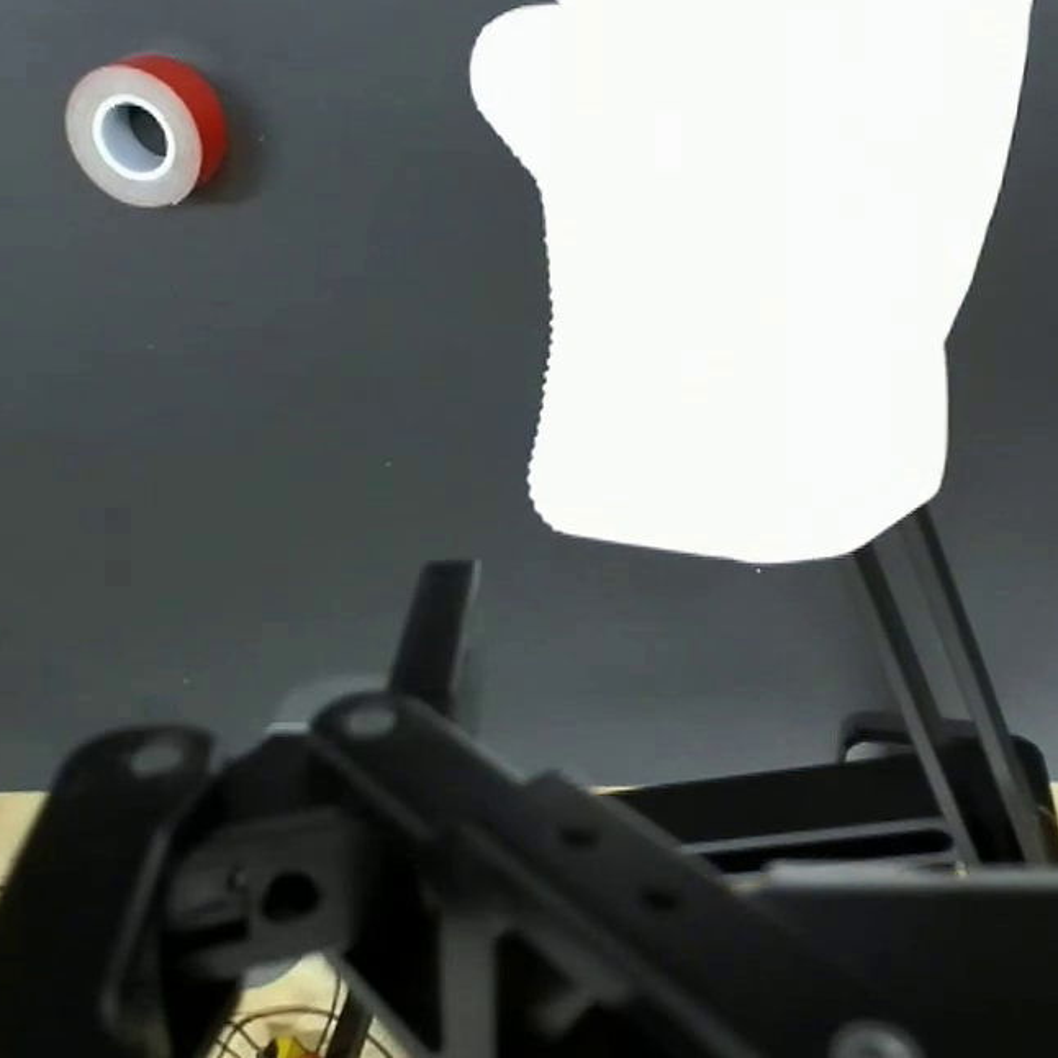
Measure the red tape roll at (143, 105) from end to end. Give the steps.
Actual size ≈ 5.6 cm
Opposite edges: (75, 156), (219, 108)
Size in the image = √((219 − 75)² + (156 − 108)²) = 152 px
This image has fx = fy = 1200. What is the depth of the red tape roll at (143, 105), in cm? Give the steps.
Depth = focal length × actual size / size in the image = 1200 × 5.6 / 152 = 44.2 cm
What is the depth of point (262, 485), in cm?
54.0
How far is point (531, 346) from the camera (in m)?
0.486
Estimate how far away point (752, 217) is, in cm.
22.0
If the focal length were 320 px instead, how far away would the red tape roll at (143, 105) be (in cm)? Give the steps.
Depth = focal length × actual size / size in the image = 320 × 5.6 / 152 = 11.8 cm
